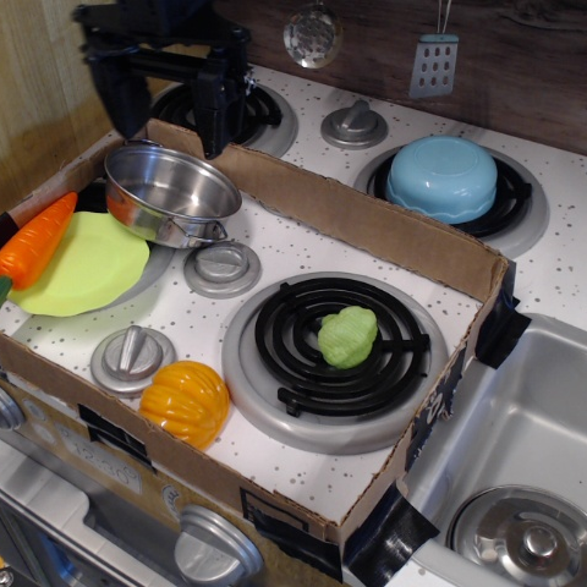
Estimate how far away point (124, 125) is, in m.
0.40
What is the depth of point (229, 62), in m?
0.35
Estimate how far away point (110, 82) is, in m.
0.38
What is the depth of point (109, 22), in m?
0.37
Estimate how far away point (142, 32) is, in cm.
35.3
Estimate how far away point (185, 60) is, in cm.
36.7
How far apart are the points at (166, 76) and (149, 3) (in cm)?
4.2
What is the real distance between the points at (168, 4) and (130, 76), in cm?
6.3
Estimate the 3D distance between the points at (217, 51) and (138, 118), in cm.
7.6
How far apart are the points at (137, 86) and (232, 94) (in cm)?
6.7
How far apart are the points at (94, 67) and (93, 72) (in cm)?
0.4
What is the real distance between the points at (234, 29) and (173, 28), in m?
0.03
